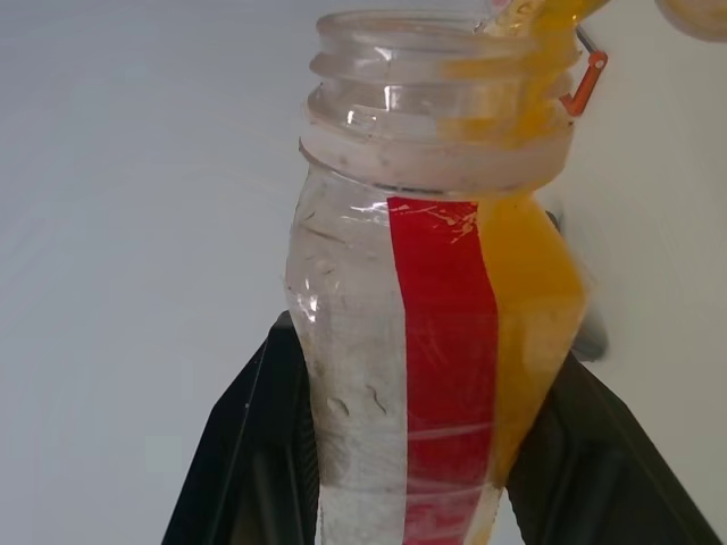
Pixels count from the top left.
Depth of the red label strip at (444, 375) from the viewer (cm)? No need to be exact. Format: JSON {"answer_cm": 6}
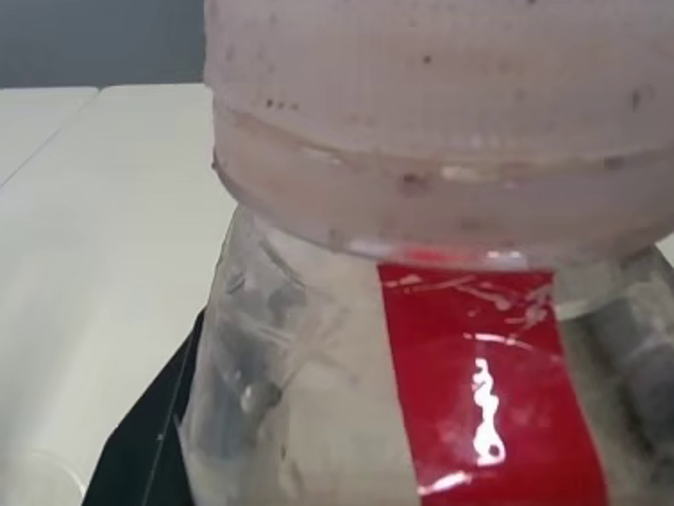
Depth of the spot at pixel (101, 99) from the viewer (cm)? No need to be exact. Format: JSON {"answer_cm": 60}
